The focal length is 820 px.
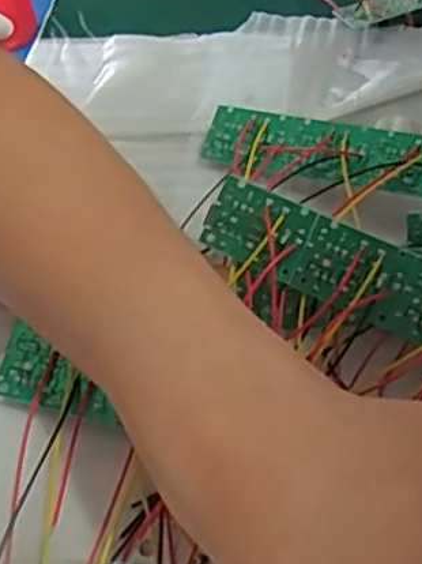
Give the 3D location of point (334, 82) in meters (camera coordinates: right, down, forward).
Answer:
(0.056, -0.090, 0.358)

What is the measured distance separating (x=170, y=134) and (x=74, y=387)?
0.414 ft

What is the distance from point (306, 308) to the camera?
274 millimetres

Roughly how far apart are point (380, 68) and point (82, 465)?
0.21 metres

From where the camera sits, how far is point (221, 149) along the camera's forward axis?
0.34 meters

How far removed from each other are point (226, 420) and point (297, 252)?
0.285ft

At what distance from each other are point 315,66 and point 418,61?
48 millimetres

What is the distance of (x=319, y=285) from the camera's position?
0.27 meters

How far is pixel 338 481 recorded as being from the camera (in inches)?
7.20

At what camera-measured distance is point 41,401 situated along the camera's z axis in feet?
0.90

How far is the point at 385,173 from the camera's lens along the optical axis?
0.29m

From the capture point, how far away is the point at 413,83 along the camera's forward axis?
1.152 ft

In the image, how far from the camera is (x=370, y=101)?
35.0 centimetres

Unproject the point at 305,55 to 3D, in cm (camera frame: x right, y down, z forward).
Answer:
(4.5, -10.7, 37.3)

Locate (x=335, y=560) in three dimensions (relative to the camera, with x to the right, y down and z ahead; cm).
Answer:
(2.6, 5.5, 17.2)

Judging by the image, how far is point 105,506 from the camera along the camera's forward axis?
0.850 feet
